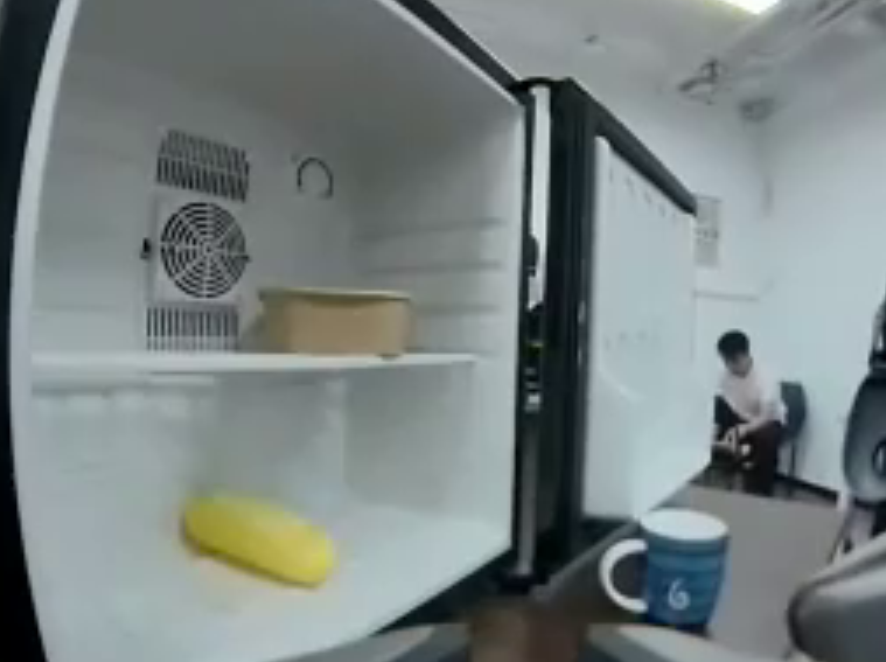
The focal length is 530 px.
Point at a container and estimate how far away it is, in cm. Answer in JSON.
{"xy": [327, 320], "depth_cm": 36.3}
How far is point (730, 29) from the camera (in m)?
3.210
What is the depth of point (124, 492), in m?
0.367
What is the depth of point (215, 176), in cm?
42.5
